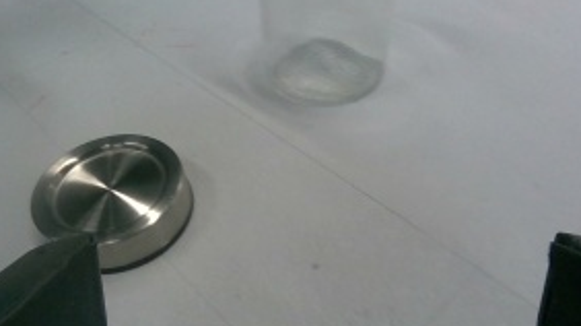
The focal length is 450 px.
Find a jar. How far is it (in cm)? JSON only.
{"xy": [328, 38], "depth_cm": 24.5}
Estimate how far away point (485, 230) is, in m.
0.203
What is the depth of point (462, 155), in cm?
23.2
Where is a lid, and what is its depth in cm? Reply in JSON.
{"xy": [112, 194], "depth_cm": 20.7}
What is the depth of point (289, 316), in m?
0.182
